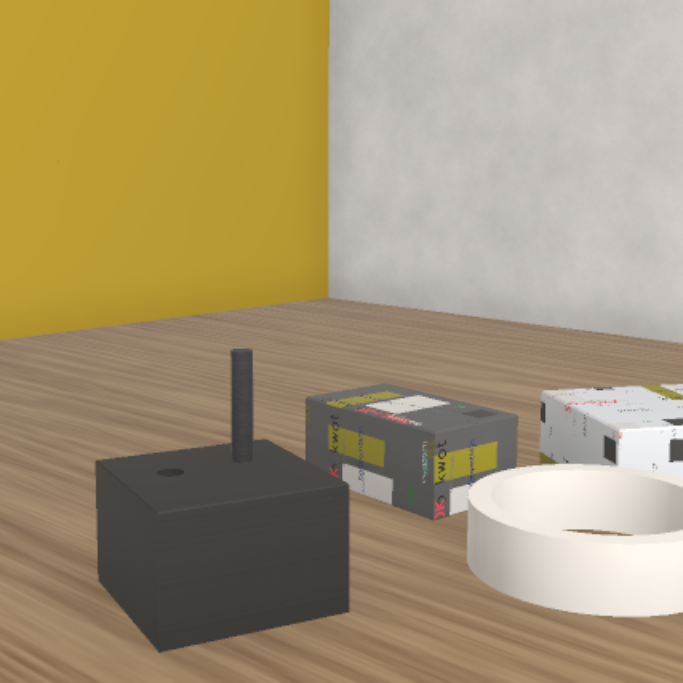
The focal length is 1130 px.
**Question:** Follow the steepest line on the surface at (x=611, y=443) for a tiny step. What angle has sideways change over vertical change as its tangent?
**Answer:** 0°

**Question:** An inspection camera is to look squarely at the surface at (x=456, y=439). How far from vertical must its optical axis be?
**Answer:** 90°

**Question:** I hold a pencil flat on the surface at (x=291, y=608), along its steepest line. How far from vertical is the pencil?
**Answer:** 0°

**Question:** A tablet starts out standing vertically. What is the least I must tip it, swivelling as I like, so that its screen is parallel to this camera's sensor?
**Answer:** 10°

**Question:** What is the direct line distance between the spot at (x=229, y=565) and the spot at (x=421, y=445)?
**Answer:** 133 millimeters

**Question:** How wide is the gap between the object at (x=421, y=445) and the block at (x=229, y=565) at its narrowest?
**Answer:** 72 millimeters

